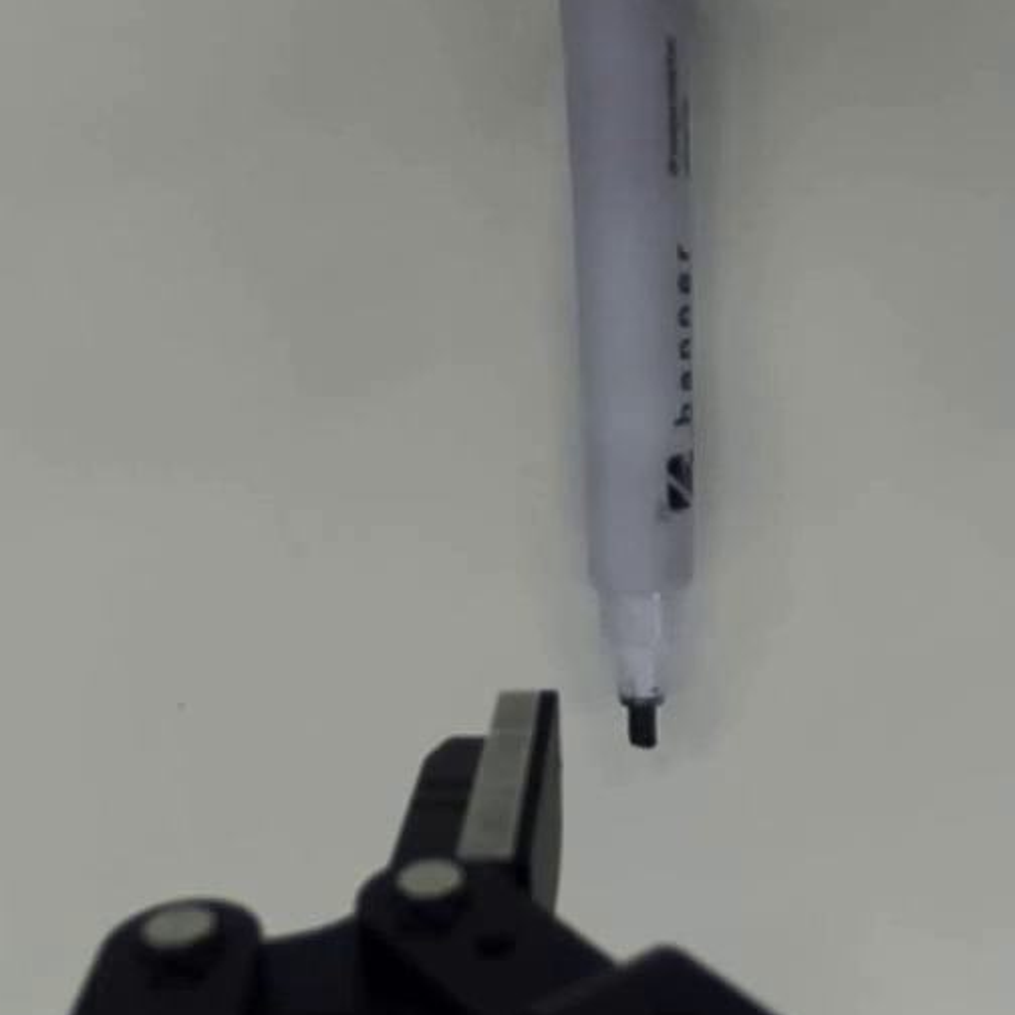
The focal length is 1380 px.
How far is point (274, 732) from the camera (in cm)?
23.1
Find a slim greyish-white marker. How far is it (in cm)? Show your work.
Location: (631, 268)
Edge pixels: (577, 323), (693, 318)
Size in the image = sqrt((693 - 577)^2 + (323 - 318)^2) = 116 px
Physical size ≈ 1.7 cm
Depth = focal length * physical size / size in the image = 1380 * 1.7 / 116 = 20.2 cm
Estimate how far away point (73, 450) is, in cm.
22.4
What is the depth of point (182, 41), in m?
0.21
